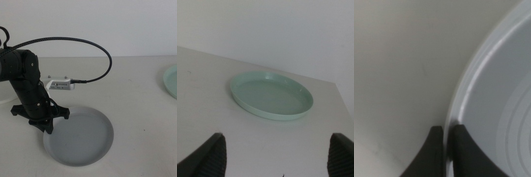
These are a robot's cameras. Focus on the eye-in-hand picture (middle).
> If the end effector travels 50 cm straight along where it's pointed, does it stop short of the mint green bowl @ (271, 96)?
A) No B) Yes
A
